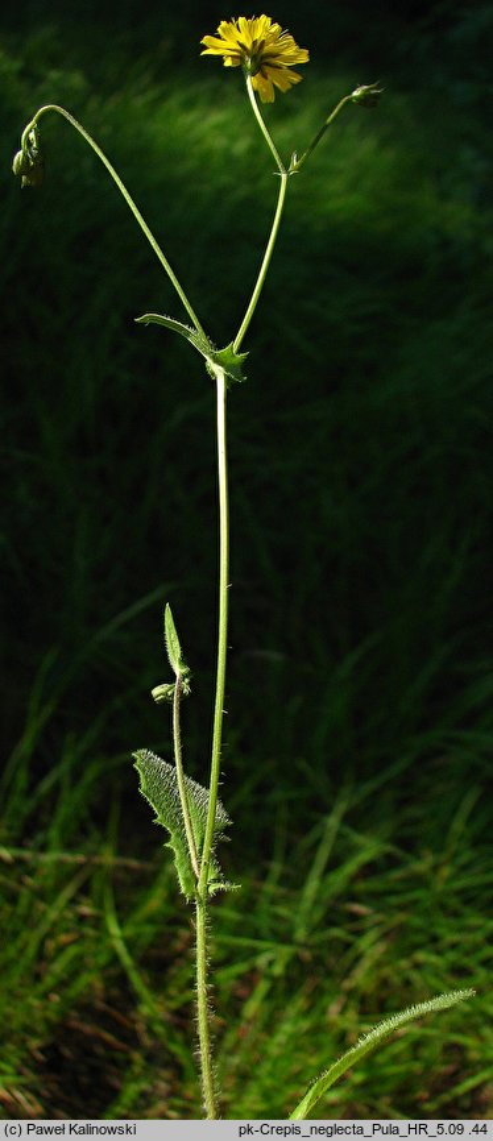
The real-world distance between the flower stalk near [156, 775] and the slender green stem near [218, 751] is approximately 0.029 metres.
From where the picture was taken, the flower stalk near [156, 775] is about 0.271 metres away.
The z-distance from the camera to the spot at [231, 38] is 0.248 metres.
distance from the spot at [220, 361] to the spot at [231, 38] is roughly 0.045 metres
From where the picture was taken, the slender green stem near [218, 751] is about 0.244 metres away.
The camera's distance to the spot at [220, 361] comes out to 0.247 metres.
